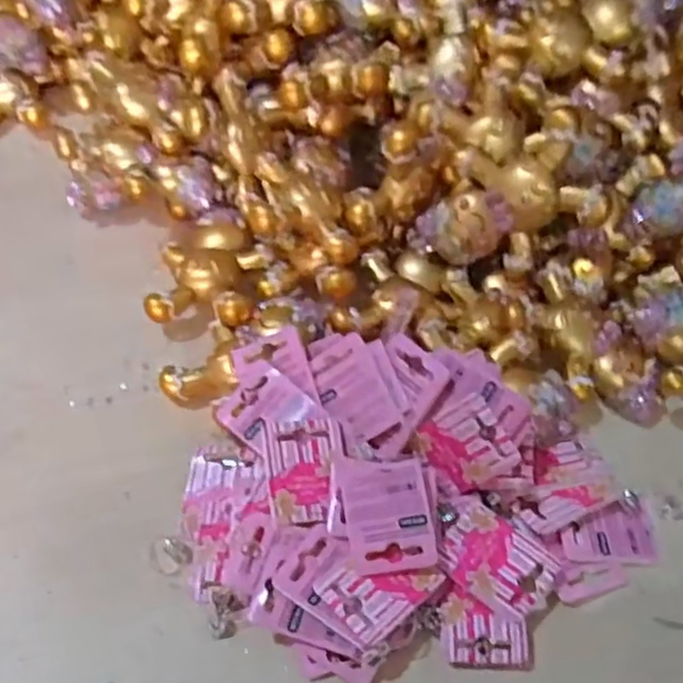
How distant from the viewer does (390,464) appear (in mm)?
403

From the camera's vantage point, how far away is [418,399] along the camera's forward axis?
419 mm

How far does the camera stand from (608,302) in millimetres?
521

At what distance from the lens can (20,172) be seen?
2.130 feet

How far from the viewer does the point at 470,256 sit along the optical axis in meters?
0.516

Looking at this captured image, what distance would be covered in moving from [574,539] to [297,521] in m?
0.166

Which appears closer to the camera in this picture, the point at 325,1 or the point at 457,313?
the point at 457,313

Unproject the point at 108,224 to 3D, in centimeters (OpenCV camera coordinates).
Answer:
(-18.4, -8.5, 60.4)

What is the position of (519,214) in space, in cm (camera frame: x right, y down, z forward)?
(11.3, -7.4, 49.6)

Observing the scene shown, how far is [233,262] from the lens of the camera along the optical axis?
53.7 cm

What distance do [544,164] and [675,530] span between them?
24.2cm

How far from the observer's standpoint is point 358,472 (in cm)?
40.0

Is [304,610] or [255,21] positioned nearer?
[304,610]

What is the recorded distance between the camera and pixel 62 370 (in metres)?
0.500

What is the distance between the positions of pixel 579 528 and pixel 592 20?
0.345m

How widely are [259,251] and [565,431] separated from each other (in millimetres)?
247

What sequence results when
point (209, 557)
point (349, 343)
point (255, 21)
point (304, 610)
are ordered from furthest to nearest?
point (255, 21) > point (349, 343) > point (209, 557) > point (304, 610)

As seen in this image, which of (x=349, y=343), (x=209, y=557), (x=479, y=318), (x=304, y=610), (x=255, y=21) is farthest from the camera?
(x=255, y=21)

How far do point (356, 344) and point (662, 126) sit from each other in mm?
310

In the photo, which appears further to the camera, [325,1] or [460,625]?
[325,1]

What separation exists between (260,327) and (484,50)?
0.816 ft

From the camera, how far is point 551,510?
1.368 ft

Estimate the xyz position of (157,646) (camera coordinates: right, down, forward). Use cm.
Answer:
(-10.2, 16.8, 37.1)
